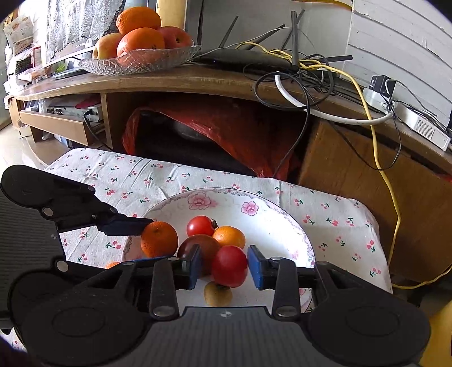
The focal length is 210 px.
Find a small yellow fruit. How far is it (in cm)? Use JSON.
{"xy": [218, 294], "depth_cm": 15.5}
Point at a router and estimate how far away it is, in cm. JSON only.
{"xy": [243, 59], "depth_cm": 31.9}
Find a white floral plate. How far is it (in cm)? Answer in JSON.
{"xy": [277, 214], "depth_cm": 22.6}
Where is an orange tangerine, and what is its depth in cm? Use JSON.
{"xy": [159, 238], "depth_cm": 16.3}
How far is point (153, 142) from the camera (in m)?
0.412
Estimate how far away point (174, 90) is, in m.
0.279
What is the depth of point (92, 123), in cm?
36.8
